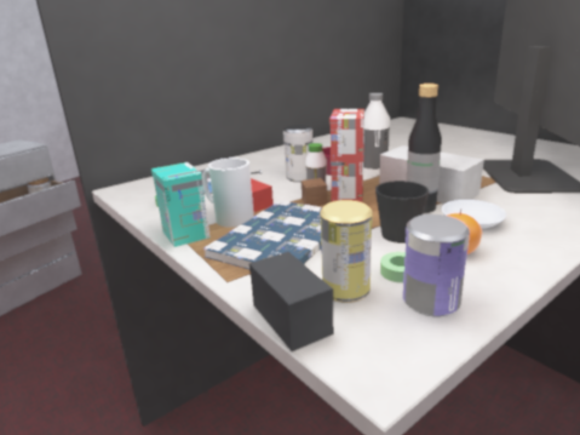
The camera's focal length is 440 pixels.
### Less than 140 cm from the camera: is that where the bottle at [316, 162] is?
Yes.

### State how much farther from the camera the spot at [29, 359] is than the spot at [243, 212].
86.4 cm.

### what is distance between the bottle at [316, 162] and the box at [346, 154]
10.1 cm.

### From this vantage point, how far off is the box at [346, 154]?
82.0 cm.

### Estimate the distance that separates the spot at [243, 212] and the spot at [453, 297].
41.2 cm.

